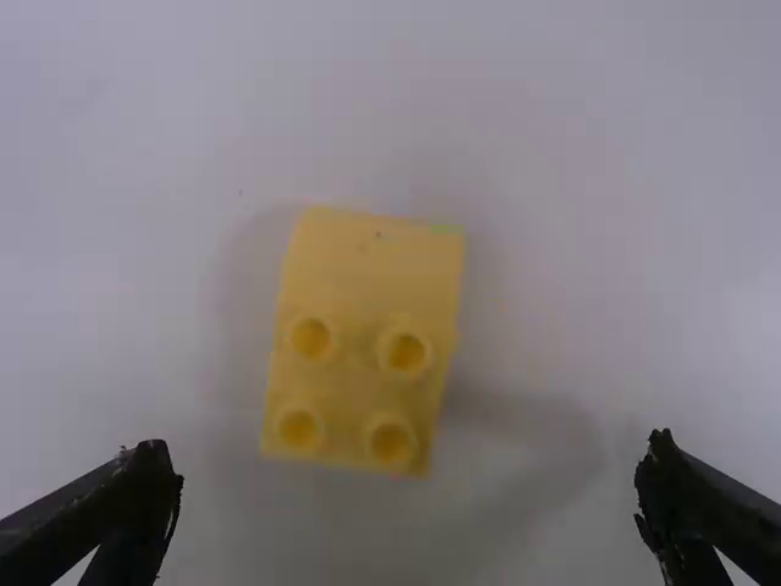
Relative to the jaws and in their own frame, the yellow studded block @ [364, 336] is one centimetre to the left, three centimetres up and one centimetre forward.
